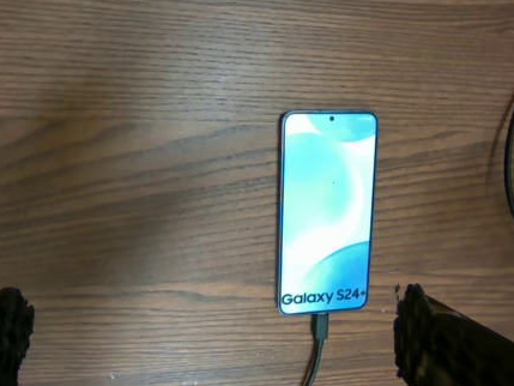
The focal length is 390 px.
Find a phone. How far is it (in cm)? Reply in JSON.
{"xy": [327, 174], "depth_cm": 29.1}
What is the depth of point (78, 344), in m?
0.29
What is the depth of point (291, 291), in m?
0.30
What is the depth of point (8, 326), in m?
0.09
